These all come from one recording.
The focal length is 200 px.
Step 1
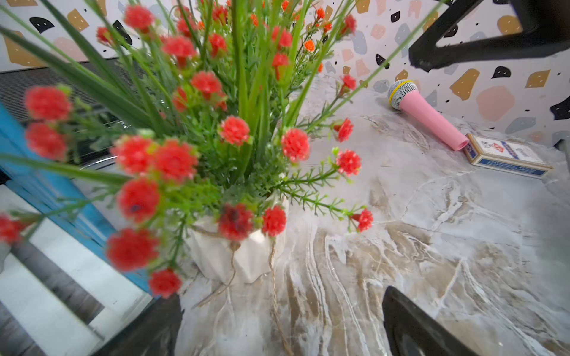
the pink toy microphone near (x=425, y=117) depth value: 359 mm
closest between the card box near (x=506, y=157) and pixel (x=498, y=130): The card box near (x=506, y=157)
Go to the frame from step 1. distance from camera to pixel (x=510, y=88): 383 mm
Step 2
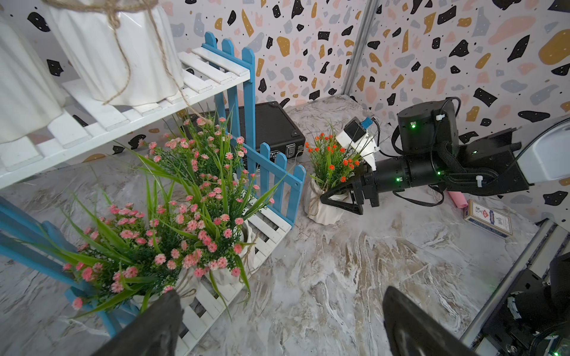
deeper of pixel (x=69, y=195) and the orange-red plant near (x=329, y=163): Pixel (x=69, y=195)
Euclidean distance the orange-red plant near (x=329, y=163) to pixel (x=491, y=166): 220 mm
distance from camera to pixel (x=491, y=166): 273 mm
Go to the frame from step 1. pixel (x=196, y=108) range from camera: 78 mm
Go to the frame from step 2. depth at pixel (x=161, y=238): 244 mm
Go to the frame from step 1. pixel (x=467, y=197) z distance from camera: 253 mm
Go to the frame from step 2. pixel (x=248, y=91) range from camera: 308 mm
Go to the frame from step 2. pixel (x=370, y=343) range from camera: 324 mm
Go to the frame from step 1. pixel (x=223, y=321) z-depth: 149 mm
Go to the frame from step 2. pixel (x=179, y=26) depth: 463 mm
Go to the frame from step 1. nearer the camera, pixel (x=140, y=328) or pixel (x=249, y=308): Pixel (x=140, y=328)
